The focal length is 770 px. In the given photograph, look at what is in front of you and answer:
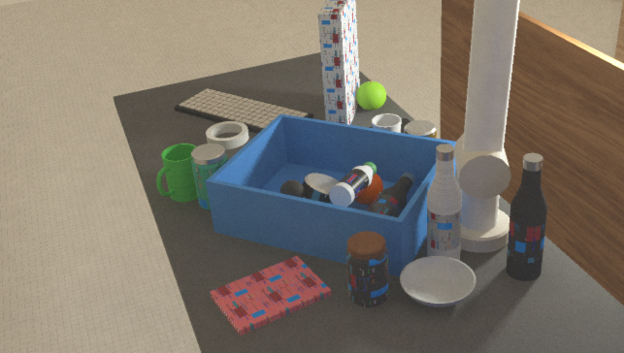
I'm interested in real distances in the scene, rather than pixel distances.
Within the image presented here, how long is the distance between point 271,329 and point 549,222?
1.09m

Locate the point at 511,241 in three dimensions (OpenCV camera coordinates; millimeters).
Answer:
(341, 112, 1308)

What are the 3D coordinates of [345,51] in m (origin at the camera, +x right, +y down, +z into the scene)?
(0.079, -0.288, 1.780)

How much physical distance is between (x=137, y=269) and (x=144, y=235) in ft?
0.68

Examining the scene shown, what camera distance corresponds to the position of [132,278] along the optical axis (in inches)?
104.04

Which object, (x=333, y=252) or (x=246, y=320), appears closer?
(x=246, y=320)

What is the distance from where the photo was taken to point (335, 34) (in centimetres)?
172.8

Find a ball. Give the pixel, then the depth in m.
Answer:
[292,188], 1.449 m

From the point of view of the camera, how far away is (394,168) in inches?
63.61

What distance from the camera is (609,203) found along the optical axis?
1.82m

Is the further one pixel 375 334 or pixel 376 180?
pixel 376 180

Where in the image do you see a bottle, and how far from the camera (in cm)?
(443,208), 131.2 cm

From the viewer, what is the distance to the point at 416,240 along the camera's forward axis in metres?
1.41

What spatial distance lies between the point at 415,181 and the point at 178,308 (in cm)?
117.2

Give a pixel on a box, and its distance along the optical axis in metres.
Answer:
[340, 54], 1.752 metres

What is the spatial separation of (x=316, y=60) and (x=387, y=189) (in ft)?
2.75

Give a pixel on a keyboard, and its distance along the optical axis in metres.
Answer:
(235,109), 1.972 metres

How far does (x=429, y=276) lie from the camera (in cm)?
135.2

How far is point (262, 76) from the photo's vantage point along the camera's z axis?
7.159 feet

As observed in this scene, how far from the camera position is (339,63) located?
5.785 ft

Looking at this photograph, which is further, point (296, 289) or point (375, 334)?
point (296, 289)
